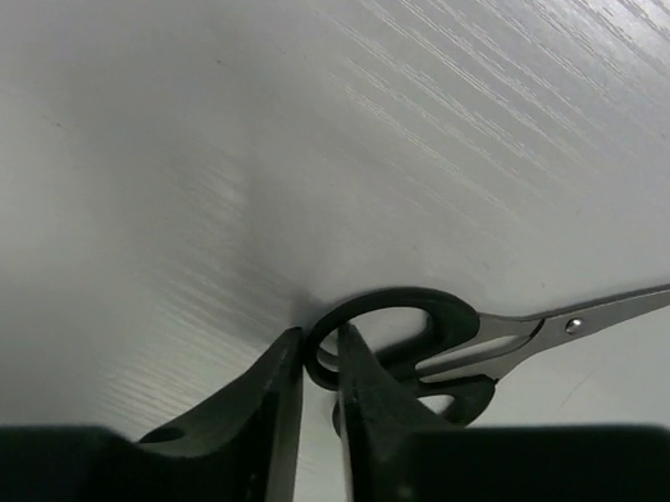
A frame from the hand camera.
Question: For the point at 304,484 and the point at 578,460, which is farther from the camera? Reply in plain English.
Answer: As for the point at 304,484 and the point at 578,460, the farther away is the point at 304,484.

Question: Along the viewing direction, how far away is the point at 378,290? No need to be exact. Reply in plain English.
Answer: The point at 378,290 appears at a camera distance of 6 inches.

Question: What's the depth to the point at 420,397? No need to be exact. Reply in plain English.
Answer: The photo places the point at 420,397 at a depth of 6 inches.

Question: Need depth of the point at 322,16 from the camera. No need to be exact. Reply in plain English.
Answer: Measured from the camera, the point at 322,16 is 4 inches away.

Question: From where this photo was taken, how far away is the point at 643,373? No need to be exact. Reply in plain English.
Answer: Measured from the camera, the point at 643,373 is 6 inches away.

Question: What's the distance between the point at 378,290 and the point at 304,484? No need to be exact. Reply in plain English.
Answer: The Euclidean distance from the point at 378,290 to the point at 304,484 measures 3 inches.

